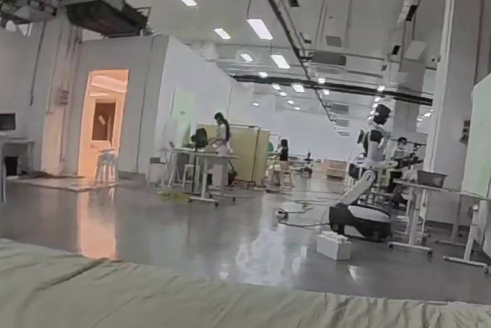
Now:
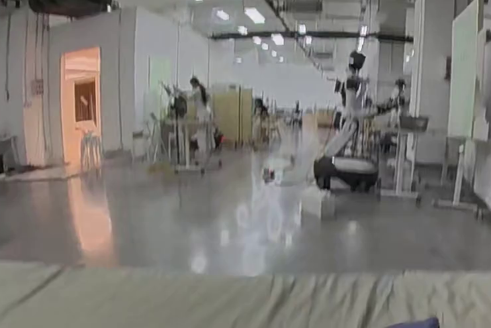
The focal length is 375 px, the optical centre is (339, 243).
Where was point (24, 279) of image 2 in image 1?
[58, 263]
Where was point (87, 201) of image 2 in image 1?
[95, 217]
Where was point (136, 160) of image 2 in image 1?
[150, 184]
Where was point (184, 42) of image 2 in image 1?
[209, 77]
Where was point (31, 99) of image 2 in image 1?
[54, 108]
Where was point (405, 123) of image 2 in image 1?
[422, 178]
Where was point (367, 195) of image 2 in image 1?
[380, 245]
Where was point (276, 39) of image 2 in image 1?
[297, 87]
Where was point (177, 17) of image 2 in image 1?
[204, 53]
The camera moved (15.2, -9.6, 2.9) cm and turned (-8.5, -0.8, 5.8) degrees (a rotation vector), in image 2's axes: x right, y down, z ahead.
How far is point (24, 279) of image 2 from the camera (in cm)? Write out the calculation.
Same point in image 1: (58, 263)
Lens distortion: too large to triangulate
Depth by eye ~ 84.0 cm
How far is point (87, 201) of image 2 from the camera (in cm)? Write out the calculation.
Same point in image 1: (95, 217)
Lens distortion: too large to triangulate
Depth by eye ~ 369.8 cm
